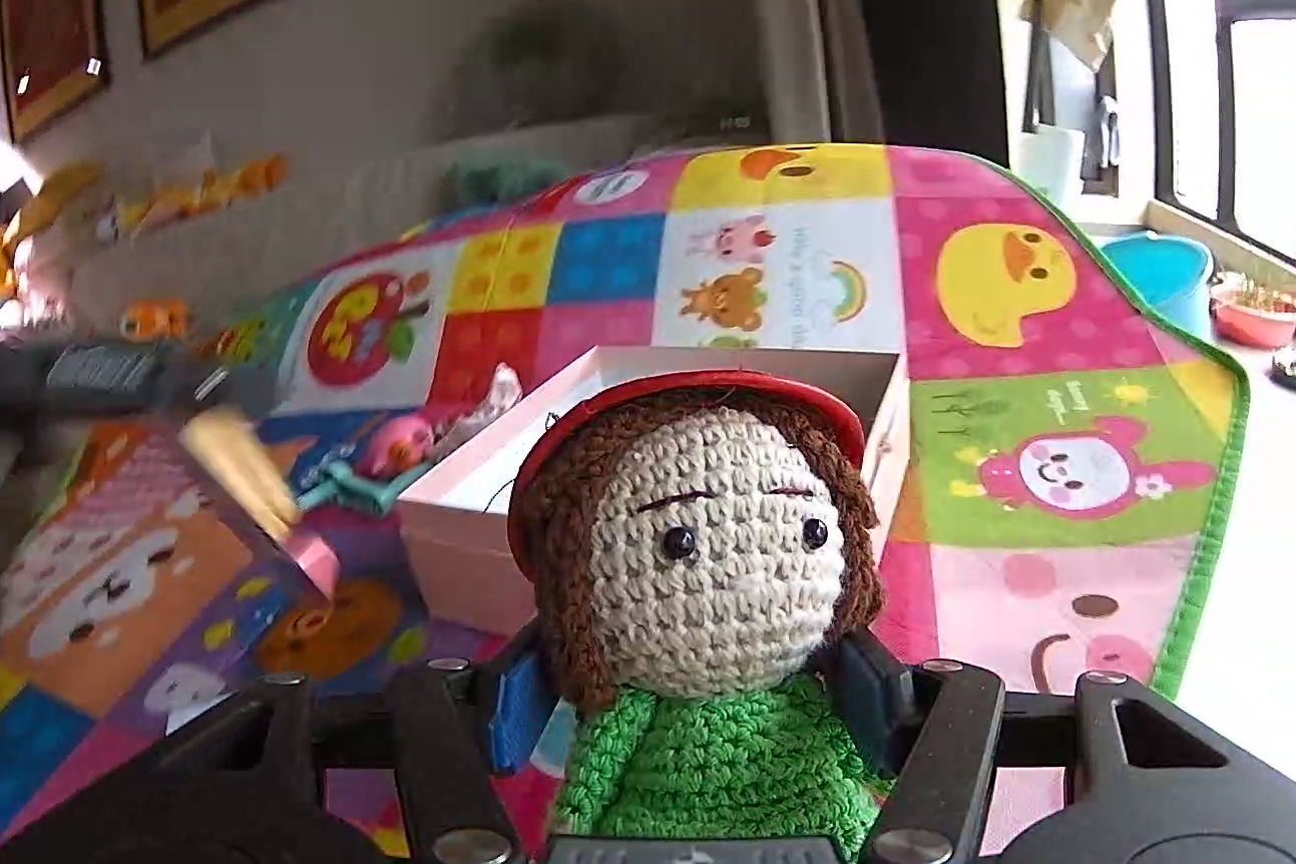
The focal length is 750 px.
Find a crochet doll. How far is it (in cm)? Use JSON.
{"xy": [690, 524], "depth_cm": 11.1}
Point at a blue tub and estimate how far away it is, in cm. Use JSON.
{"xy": [1169, 271], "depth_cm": 105.2}
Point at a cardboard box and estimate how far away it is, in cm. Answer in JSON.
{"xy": [456, 510], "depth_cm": 30.6}
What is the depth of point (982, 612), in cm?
31.0
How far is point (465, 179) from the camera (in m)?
1.230
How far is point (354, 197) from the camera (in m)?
1.367
